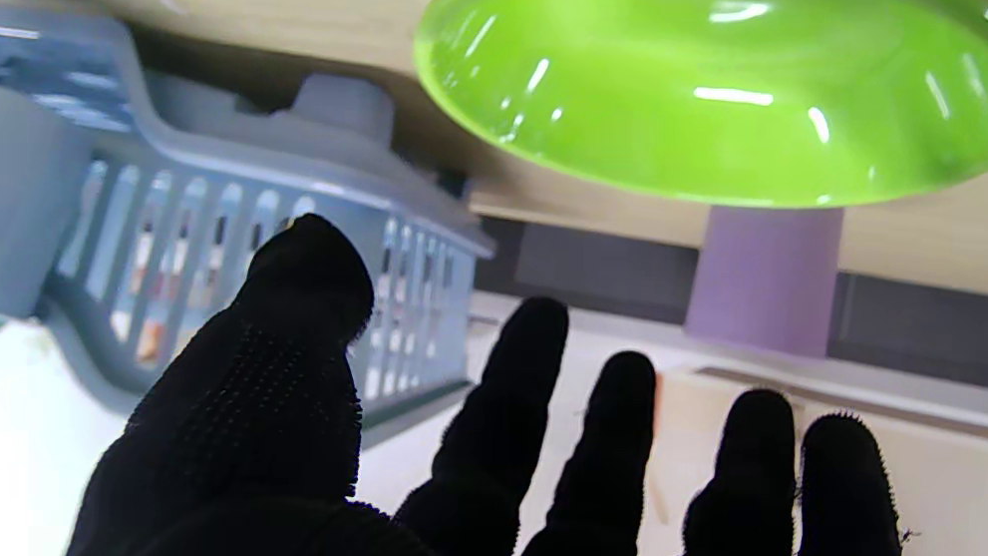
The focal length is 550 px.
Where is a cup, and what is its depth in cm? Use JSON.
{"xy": [767, 279], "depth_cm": 26.4}
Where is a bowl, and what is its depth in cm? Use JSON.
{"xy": [730, 89], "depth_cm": 19.3}
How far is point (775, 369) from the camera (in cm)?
59.2
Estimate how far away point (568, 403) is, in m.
0.664
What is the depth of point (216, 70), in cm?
32.7
